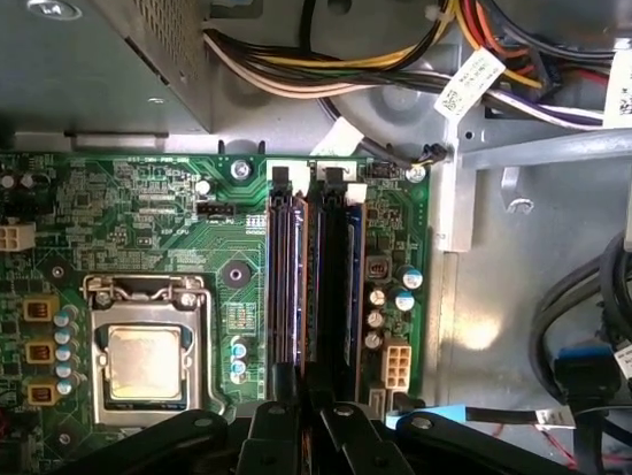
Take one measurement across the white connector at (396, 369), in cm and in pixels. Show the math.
Actual size ≈ 2.1 cm
Endpoints: (396, 342), (396, 391)
Apparent size = 391 − 342 = 49 px
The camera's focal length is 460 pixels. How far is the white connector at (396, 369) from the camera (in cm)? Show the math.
Distance from the camera = focal length × actual size / apparent size = 460 × 2.1 / 49 = 19.7 cm
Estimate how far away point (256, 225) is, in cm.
18.9
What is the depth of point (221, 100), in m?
0.191
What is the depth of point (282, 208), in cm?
16.8
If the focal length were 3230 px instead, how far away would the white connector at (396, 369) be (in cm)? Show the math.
Distance from the camera = focal length × actual size / apparent size = 3230 × 2.1 / 49 = 138.4 cm
